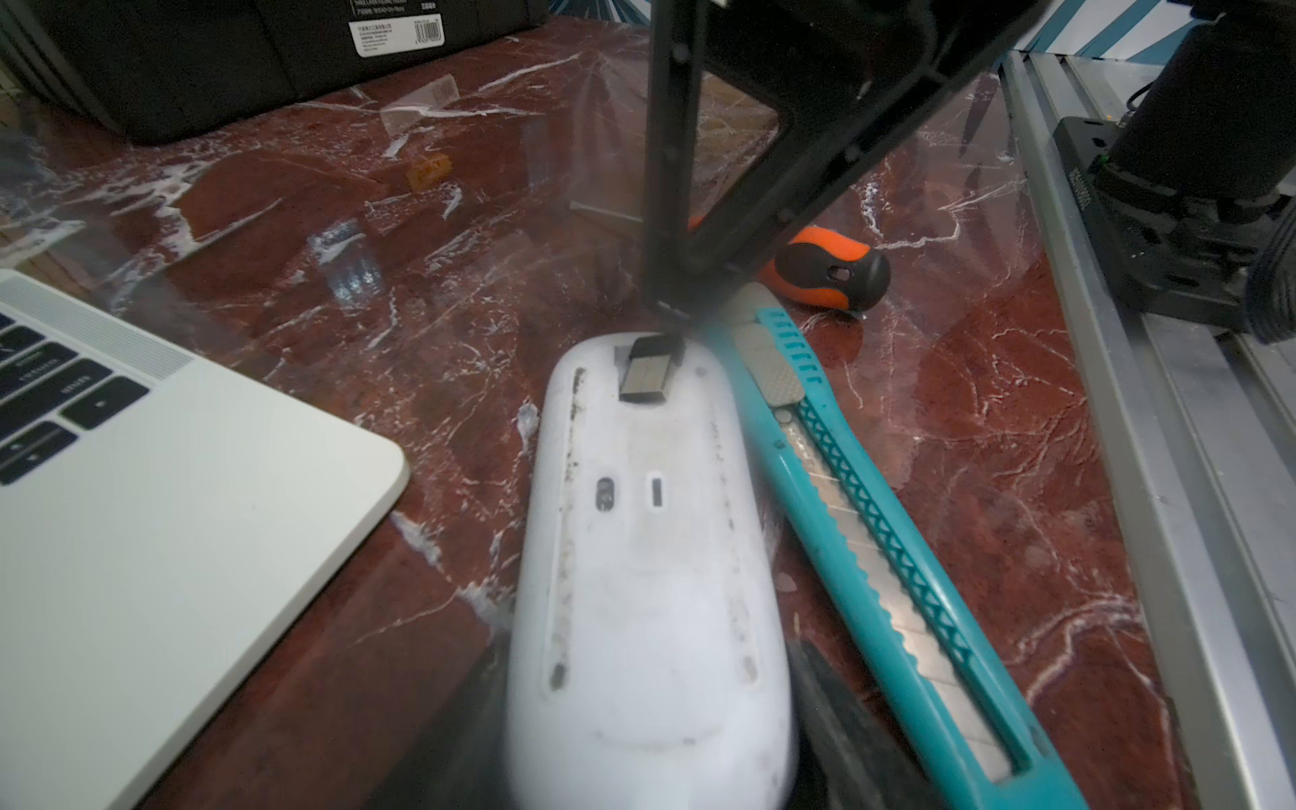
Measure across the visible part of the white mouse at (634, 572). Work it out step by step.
True size ~ 5.1 cm
Endpoints: (521, 572), (770, 572)
Apparent size = 770 - 521 = 249 px
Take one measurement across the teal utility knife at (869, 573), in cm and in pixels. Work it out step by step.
True size ~ 2.7 cm
Endpoints: (831, 597), (924, 541)
Apparent size = sqrt((924 - 831)**2 + (597 - 541)**2) = 109 px
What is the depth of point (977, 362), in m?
0.17
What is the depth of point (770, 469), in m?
0.12
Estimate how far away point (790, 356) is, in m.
0.15
